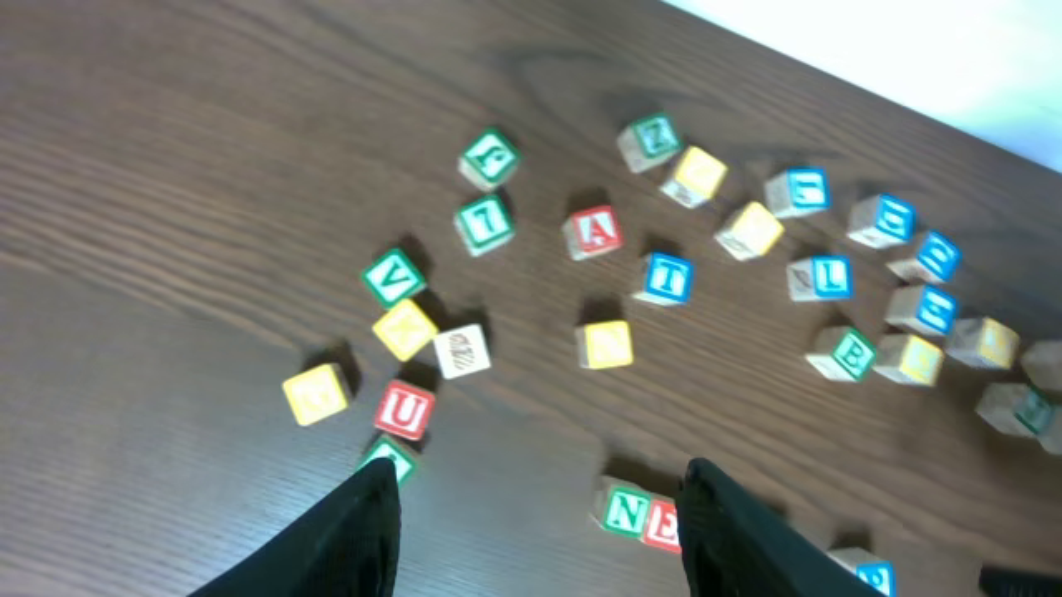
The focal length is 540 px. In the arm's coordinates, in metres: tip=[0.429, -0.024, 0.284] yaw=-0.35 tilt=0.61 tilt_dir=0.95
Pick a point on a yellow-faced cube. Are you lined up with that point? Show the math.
Yellow-faced cube: pixel (603, 339)
Where the gripper would land if lowered straight down: (454, 397)
Error right in the picture ≈ 0.097 m
Error up in the picture ≈ 0.042 m
Picture right, in the arm's axes = (cos(yaw), sin(yaw)) = (cos(-0.35), sin(-0.35)) = (0.939, -0.343)
Picture up, in the arm's axes = (-sin(yaw), cos(yaw)) = (0.343, 0.939)
Move = error right × picture right + error up × picture up = 0.097 × (0.939, -0.343) + 0.042 × (0.343, 0.939) = (0.105, 0.006) m
Goal = tip + move = (0.429, -0.024) + (0.105, 0.006) = (0.534, -0.018) m
Length of the move = √(0.105² + 0.006²) = 0.105 m
Lined up (within 0.02 m)? 0.105 ≥ 0.02, so no
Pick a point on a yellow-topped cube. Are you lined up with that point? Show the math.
Yellow-topped cube: pixel (691, 183)
Where the gripper would land if lowered straight down: (454, 397)
Error right in the picture ≈ 0.163 m
Error up in the picture ≈ 0.156 m
Picture right, in the arm's axes = (cos(yaw), sin(yaw)) = (cos(-0.35), sin(-0.35)) = (0.939, -0.343)
Picture up, in the arm's axes = (-sin(yaw), cos(yaw)) = (0.343, 0.939)
Move = error right × picture right + error up × picture up = 0.163 × (0.939, -0.343) + 0.156 × (0.343, 0.939) = (0.207, 0.091) m
Goal = tip + move = (0.429, -0.024) + (0.207, 0.091) = (0.636, 0.067) m
Length of the move = √(0.207² + 0.091²) = 0.226 m
Lined up (within 0.02 m)? 0.226 ≥ 0.02, so no
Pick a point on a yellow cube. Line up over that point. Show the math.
Yellow cube: pixel (404, 329)
Where the gripper would land if lowered straight down: (454, 397)
Error right in the picture ≈ -0.036 m
Error up in the picture ≈ 0.045 m
Picture right, in the arm's axes = (cos(yaw), sin(yaw)) = (cos(-0.35), sin(-0.35)) = (0.939, -0.343)
Picture up, in the arm's axes = (-sin(yaw), cos(yaw)) = (0.343, 0.939)
Move = error right × picture right + error up × picture up = -0.036 × (0.939, -0.343) + 0.045 × (0.343, 0.939) = (-0.018, 0.055) m
Goal = tip + move = (0.429, -0.024) + (-0.018, 0.055) = (0.411, 0.031) m
Length of the move = √((-0.018)² + 0.055²) = 0.058 m
Lined up before moving (within 0.02 m)? 0.058 ≥ 0.02, so no
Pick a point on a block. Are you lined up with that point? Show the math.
Block: pixel (750, 232)
Where the gripper would land if lowered straight down: (454, 397)
Error right in the picture ≈ 0.209 m
Error up in the picture ≈ 0.122 m
Picture right, in the arm's axes = (cos(yaw), sin(yaw)) = (cos(-0.35), sin(-0.35)) = (0.939, -0.343)
Picture up, in the arm's axes = (-sin(yaw), cos(yaw)) = (0.343, 0.939)
Move = error right × picture right + error up × picture up = 0.209 × (0.939, -0.343) + 0.122 × (0.343, 0.939) = (0.238, 0.043) m
Goal = tip + move = (0.429, -0.024) + (0.238, 0.043) = (0.667, 0.019) m
Length of the move = √(0.238² + 0.043²) = 0.242 m
Lined up (within 0.02 m)? 0.242 ≥ 0.02, so no
